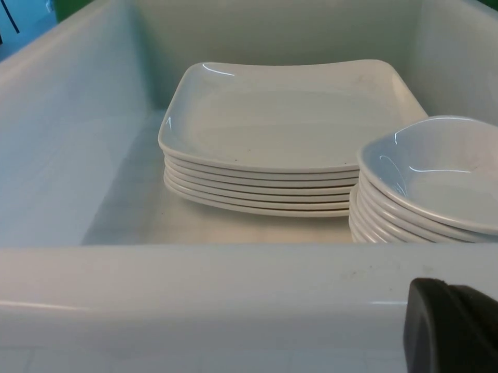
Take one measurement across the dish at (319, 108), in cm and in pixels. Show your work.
Actual size ≈ 24.0 cm
Edges: (164, 119), (426, 115)
Size in pixels = √((426 − 164)² + (119 − 115)²) = 262 px
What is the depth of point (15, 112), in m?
0.312
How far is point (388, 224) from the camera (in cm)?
25.9
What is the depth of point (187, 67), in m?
0.582
